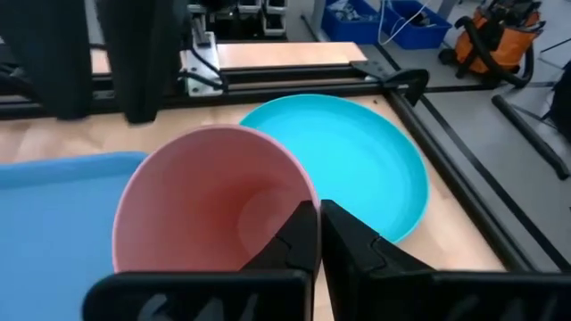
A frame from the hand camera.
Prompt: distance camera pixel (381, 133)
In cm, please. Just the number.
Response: 41.5

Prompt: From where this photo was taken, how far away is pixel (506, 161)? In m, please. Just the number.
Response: 1.643

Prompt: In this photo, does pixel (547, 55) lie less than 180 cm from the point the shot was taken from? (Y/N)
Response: N

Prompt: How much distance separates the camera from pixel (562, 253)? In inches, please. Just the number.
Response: 51.1

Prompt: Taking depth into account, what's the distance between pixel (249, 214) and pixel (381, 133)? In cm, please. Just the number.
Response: 29.9

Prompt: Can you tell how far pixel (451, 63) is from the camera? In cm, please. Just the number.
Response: 229.2

